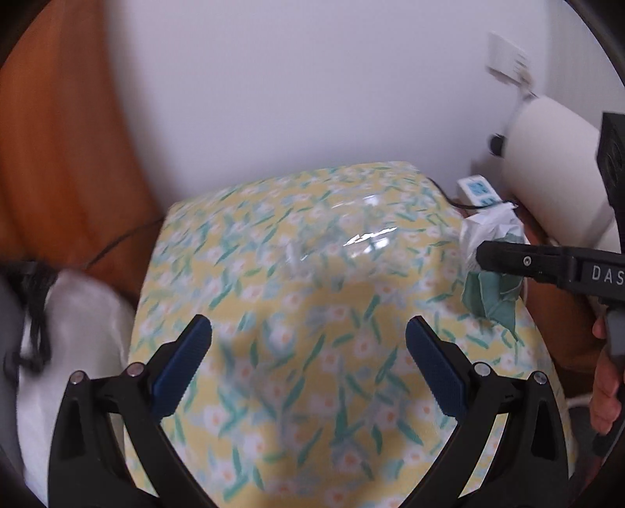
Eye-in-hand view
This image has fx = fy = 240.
Question: Is the cloth at [297, 390] nearer to the camera than point [349, 143], or the other way round?
Answer: It's the cloth at [297, 390].

Question: In this image, which is closer: point [119, 239] or point [411, 376]?
Answer: The nearer one is point [411, 376].

Question: What is the depth value of point [245, 294] in cm?
Answer: Depth: 20.6 cm.

